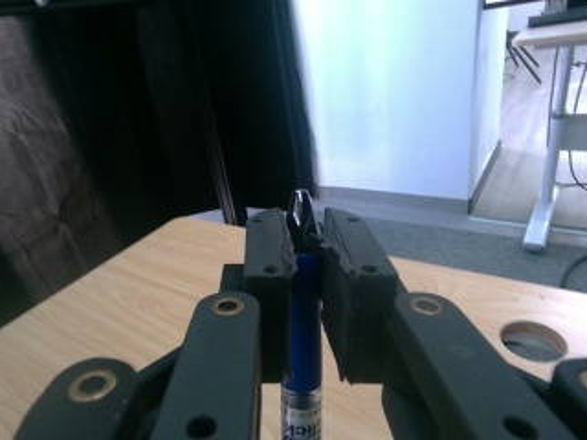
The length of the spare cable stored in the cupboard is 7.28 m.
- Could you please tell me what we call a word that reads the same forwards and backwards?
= A palindrome
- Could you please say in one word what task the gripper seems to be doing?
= Grasping
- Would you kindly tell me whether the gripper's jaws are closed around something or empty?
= The jaws are closed around an object.
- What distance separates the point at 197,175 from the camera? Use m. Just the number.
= 1.6
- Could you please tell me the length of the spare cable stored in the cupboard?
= The spare cable is 7.28 m long.
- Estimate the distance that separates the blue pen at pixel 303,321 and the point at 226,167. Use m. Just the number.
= 1.6
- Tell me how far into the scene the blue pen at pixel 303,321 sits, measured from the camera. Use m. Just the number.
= 0.1
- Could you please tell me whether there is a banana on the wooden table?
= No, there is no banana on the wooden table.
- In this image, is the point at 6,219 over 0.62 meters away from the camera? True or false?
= true
